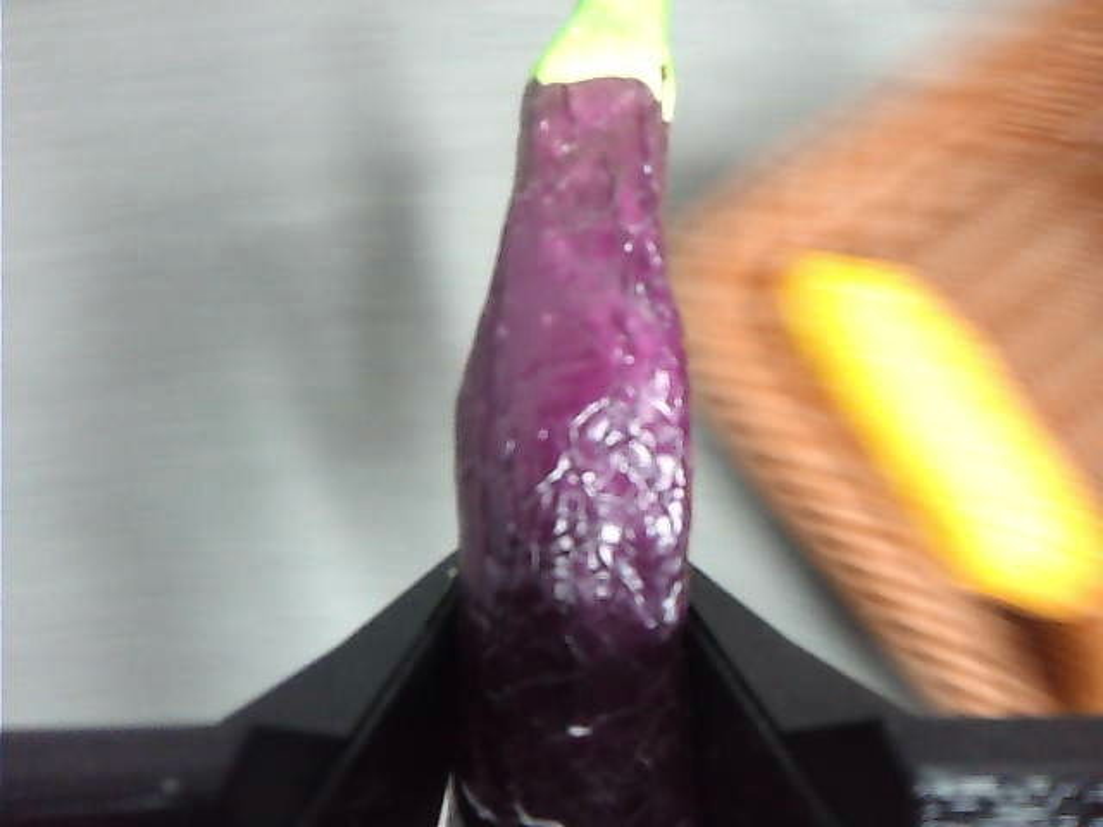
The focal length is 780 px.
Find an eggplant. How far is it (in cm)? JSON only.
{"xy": [573, 409], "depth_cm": 8.3}
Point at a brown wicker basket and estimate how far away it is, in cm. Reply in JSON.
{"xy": [962, 176], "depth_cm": 32.6}
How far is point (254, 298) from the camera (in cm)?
28.5
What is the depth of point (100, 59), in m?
0.293
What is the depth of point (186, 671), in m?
0.247
